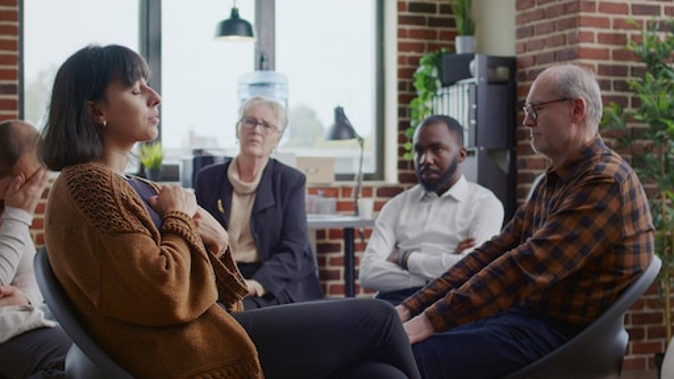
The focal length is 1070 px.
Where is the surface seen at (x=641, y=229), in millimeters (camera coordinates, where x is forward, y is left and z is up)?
(2721, -776, -102)

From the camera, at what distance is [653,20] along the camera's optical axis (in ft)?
17.1

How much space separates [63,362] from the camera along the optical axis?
9.37 ft

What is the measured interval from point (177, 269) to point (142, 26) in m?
4.44

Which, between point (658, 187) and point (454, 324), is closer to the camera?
point (454, 324)

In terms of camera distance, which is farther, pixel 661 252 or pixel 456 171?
pixel 661 252

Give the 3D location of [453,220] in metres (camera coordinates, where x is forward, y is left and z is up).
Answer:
(3.93, -0.43, -0.11)

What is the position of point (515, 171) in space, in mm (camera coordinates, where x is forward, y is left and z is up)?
(5747, -961, 96)

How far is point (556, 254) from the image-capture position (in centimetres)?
263

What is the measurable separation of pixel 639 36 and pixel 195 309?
381cm

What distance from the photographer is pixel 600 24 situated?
17.1 feet

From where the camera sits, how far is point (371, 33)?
6701 mm

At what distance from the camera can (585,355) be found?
266cm

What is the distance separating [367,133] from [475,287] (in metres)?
4.08

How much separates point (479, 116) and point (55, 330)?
3194mm

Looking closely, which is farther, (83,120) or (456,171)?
(456,171)

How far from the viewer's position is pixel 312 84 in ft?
21.6

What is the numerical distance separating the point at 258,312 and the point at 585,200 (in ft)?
3.09

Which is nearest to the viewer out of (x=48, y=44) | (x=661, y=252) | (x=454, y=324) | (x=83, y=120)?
(x=83, y=120)

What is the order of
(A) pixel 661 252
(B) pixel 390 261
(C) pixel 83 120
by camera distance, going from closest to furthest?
(C) pixel 83 120 < (B) pixel 390 261 < (A) pixel 661 252

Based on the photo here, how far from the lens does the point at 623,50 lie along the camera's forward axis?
5.24 metres

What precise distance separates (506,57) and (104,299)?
13.2 feet

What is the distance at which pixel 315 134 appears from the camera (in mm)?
6601
